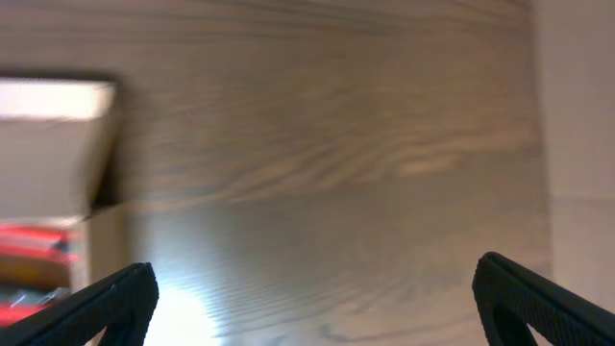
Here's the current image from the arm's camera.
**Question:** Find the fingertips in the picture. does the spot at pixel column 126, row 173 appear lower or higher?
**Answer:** higher

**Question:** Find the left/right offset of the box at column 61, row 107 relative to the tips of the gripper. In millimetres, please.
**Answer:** left: 260 millimetres

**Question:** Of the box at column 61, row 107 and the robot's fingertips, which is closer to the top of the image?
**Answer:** the box at column 61, row 107

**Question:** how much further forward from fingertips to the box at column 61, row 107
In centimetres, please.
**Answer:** around 25.3 centimetres

